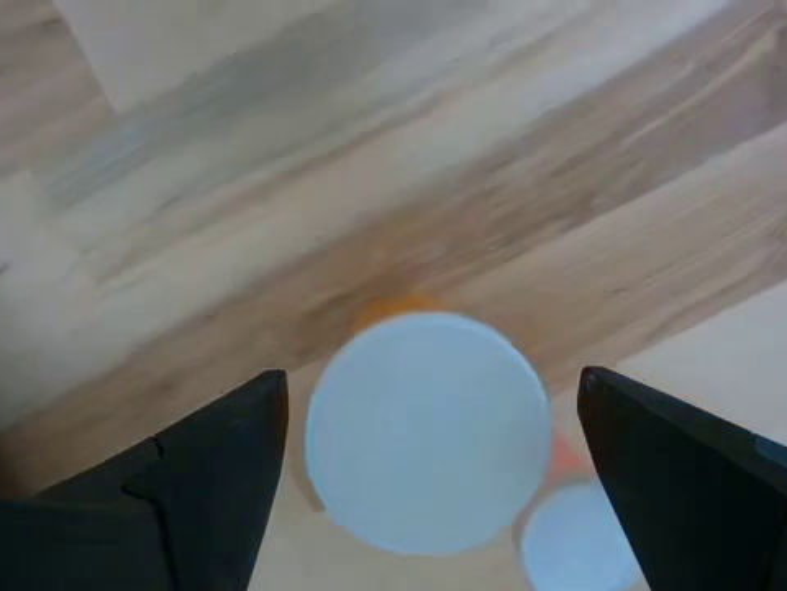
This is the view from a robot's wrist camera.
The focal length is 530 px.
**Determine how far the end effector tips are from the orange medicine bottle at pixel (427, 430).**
1.7 centimetres, roughly.

